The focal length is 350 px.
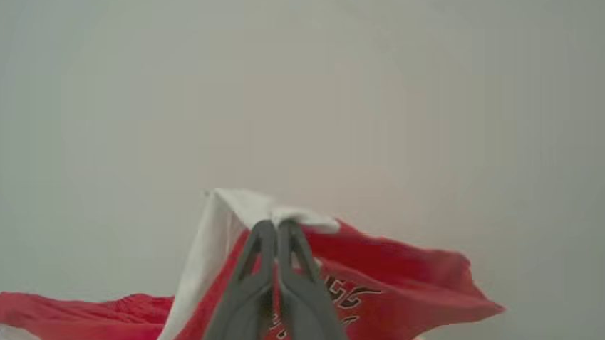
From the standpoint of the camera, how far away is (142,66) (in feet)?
1.28

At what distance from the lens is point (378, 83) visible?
1.064 ft

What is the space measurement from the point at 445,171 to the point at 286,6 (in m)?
0.21

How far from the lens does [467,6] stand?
0.29 metres

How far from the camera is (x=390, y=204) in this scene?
360 mm

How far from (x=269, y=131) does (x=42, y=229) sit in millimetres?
449

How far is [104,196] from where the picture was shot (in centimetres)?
48.1

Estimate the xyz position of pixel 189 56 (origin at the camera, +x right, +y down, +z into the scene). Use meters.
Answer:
(-0.120, -0.120, 0.371)

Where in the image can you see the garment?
(402, 294)

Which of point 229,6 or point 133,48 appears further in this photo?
point 133,48

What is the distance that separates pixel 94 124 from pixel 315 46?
30.8cm

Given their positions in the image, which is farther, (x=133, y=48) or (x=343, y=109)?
(x=133, y=48)

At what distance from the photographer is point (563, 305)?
34.1cm

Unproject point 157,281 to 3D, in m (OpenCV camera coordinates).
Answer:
(-0.219, 0.168, 0.505)

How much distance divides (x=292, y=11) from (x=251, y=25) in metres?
0.04

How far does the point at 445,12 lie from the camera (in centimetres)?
29.1

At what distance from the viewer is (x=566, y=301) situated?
0.34 meters
